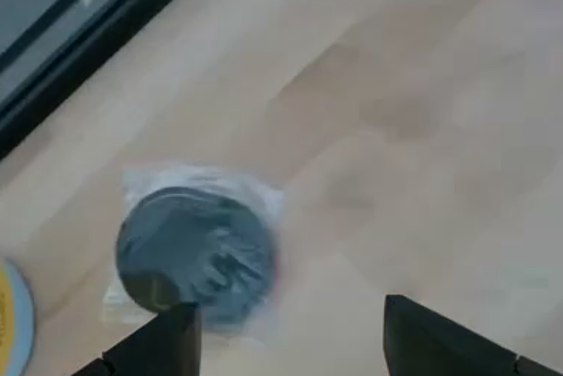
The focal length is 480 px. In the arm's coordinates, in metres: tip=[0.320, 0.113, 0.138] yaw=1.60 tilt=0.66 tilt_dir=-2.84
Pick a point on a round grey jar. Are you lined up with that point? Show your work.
Round grey jar: pixel (197, 250)
Spot straight below the gripper: (325, 343)
Offset right in the picture ≈ -0.069 m
Offset up in the picture ≈ 0.052 m
Picture right, in the arm's axes = (cos(yaw), sin(yaw)) = (cos(1.60), sin(1.60)) = (-0.029, 1.000)
Picture up, in the arm's axes = (-sin(yaw), cos(yaw)) = (-1.000, -0.029)
Move = offset right × picture right + offset up × picture up = -0.069 × (-0.029, 1.000) + 0.052 × (-1.000, -0.029) = (-0.050, -0.071) m
New position = tip + move = (0.320, 0.113) + (-0.050, -0.071) = (0.270, 0.042) m
Distance to move = √((-0.050)² + (-0.071)²) = 0.087 m
Lined up (within 0.02 m)? 0.087 ≥ 0.02, so no
